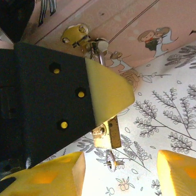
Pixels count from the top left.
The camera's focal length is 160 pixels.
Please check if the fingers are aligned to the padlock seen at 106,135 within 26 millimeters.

Yes.

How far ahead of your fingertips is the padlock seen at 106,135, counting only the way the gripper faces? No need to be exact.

13 millimeters forward.

